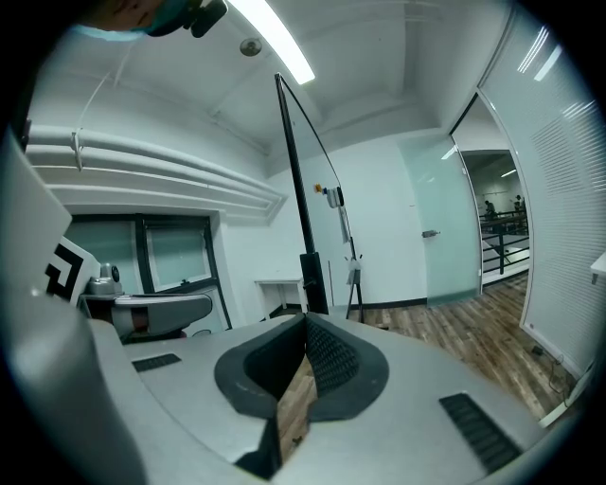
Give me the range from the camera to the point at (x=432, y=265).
Roughly 153.2 centimetres.
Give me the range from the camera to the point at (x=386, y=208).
Roughly 177.2 centimetres.
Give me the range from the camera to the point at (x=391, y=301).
Roughly 184.2 centimetres.
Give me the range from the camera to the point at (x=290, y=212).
Roughly 244.3 centimetres.
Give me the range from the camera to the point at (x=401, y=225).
Roughly 170.5 centimetres.
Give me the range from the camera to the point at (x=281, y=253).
Roughly 259.4 centimetres.
